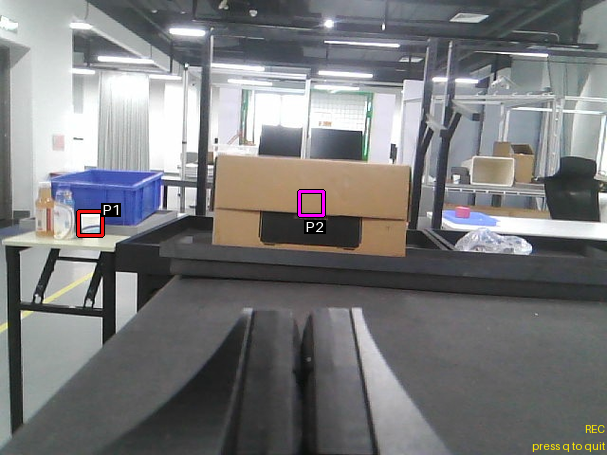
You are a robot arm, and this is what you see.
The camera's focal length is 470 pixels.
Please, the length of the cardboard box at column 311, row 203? About 1.5 feet.
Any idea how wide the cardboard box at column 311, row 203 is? About 0.7 feet.
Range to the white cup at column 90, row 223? About 5.4 feet.
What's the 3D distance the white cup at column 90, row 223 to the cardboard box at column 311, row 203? About 3.0 feet.
